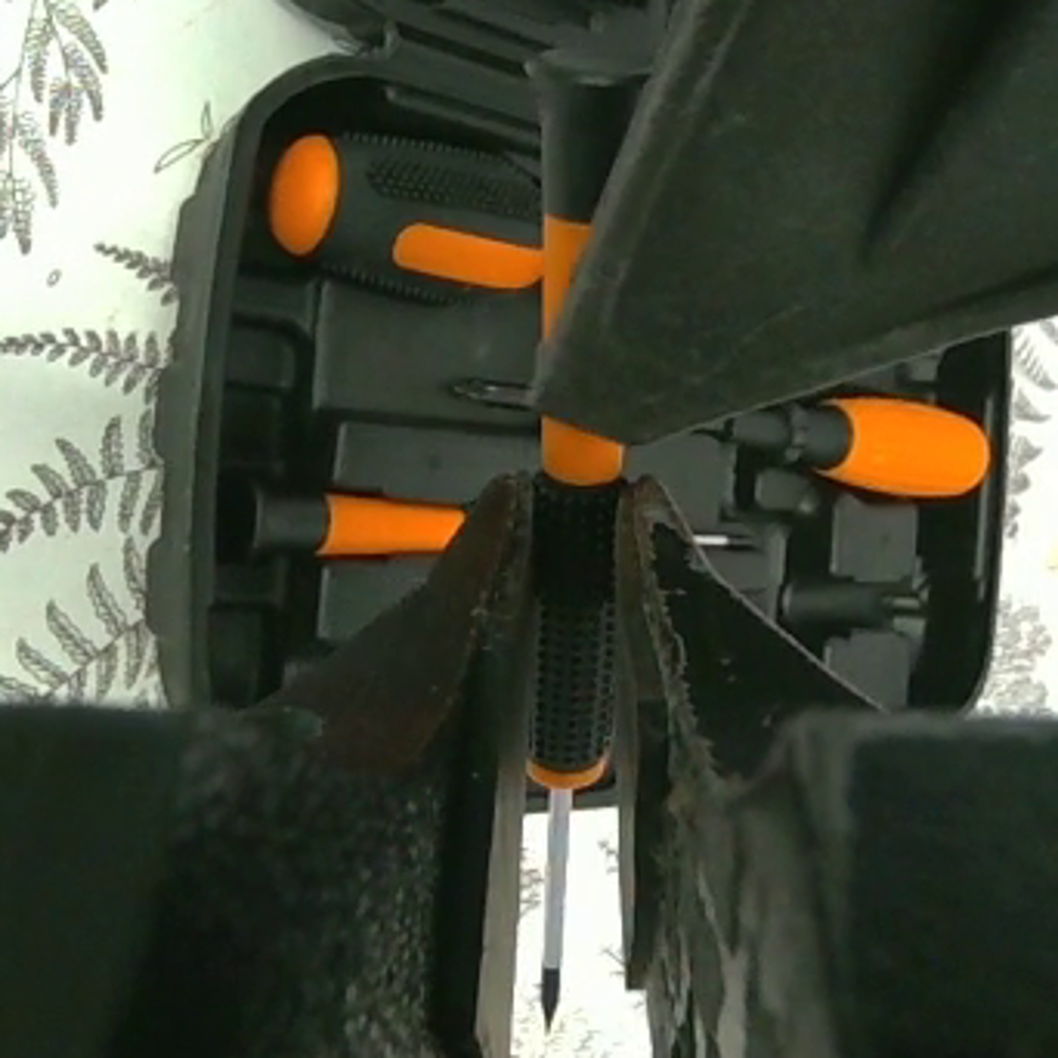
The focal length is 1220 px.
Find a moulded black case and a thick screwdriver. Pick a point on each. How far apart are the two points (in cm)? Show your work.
Moulded black case: at (310, 382), depth: about 24.0 cm
Thick screwdriver: at (428, 221), depth: about 23.1 cm
Difference across the image: about 3.9 cm
Depth difference = 24.0 - 23.1 = 0.9 cm
Total distance = sqrt(difference across the image^2 + depth difference^2) = sqrt(3.9^2 + 0.9^2) = 4.0 cm
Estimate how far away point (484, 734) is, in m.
0.07
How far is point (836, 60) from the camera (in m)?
0.10
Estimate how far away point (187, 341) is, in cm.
21.5
